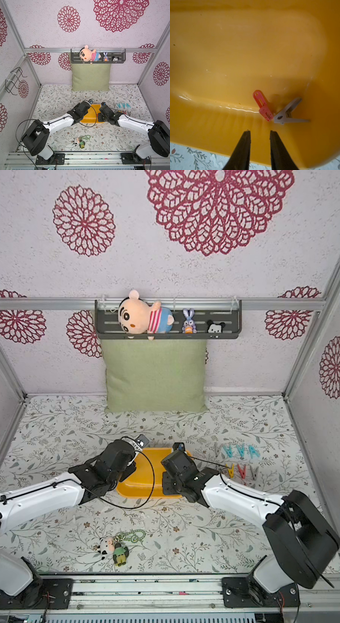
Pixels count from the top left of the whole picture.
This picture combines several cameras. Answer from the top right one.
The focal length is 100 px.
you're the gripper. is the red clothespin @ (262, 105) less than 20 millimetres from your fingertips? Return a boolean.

false

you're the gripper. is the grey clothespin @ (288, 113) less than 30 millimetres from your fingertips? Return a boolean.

false

